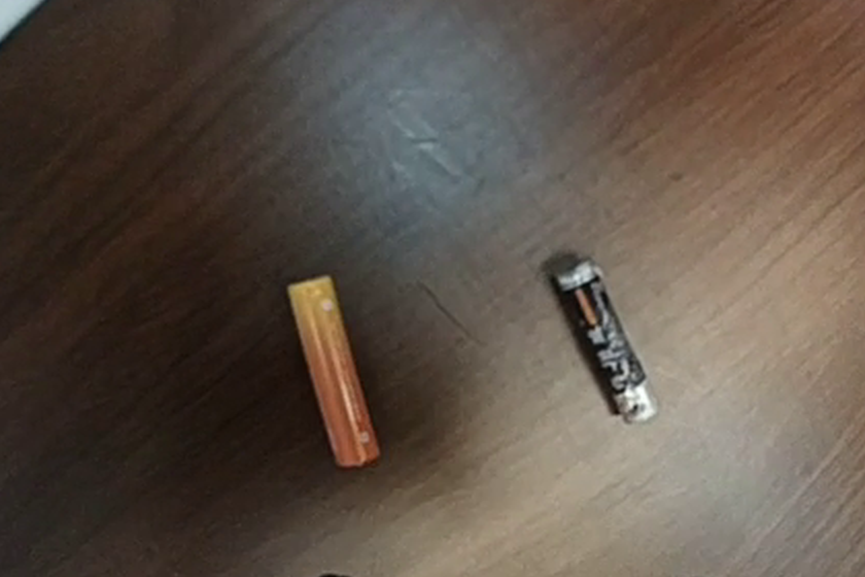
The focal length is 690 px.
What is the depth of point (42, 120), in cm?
14.3
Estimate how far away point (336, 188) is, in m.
0.158
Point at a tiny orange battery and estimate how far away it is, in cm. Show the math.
Pixel: (316, 306)
Endpoints: (308, 280), (359, 465)
Size in the image = sqrt((359 - 308)^2 + (465 - 280)^2) = 192 px
Real size ≈ 4.3 cm
Distance from the camera = focal length * real size / size in the image = 690 * 4.3 / 192 = 15.5 cm
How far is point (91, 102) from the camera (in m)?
0.146
